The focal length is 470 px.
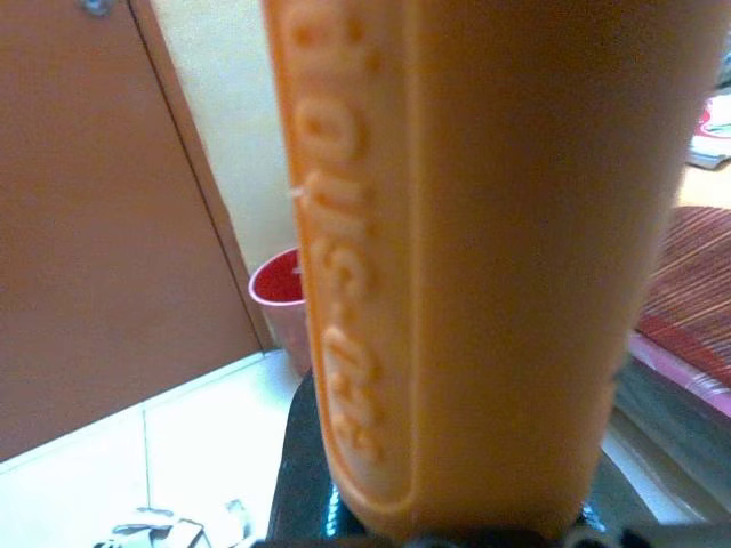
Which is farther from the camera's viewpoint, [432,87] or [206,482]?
[206,482]

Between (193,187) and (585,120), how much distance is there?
1071 millimetres

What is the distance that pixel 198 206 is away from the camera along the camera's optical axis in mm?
1041

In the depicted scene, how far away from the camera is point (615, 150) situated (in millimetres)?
45

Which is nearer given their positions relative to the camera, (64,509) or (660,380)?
(660,380)

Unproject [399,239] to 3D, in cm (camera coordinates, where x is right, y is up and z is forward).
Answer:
(0.3, 0.4, 5.2)

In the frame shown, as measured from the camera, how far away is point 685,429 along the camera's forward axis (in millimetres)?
639

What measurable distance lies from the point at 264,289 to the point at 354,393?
1069 mm

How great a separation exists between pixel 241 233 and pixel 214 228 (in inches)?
2.53

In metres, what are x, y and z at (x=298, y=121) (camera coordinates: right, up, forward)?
(-0.008, 0.018, 0.055)

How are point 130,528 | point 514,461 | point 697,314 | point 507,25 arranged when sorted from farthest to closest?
point 130,528 > point 697,314 > point 514,461 > point 507,25

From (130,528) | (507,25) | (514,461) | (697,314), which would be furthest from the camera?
(130,528)

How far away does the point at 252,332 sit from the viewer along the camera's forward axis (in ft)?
4.104

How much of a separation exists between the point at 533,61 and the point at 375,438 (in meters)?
0.050

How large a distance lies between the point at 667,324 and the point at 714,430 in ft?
0.464

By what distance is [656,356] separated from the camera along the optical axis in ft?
2.046

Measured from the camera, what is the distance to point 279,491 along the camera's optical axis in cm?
7.3

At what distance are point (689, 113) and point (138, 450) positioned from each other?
1.222 m

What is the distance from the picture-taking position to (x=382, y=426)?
0.208 feet

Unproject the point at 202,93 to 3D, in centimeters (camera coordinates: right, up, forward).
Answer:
(-33.9, 37.3, 94.0)

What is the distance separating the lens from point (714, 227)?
549 mm

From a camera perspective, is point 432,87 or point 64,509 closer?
point 432,87

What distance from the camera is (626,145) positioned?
45 millimetres
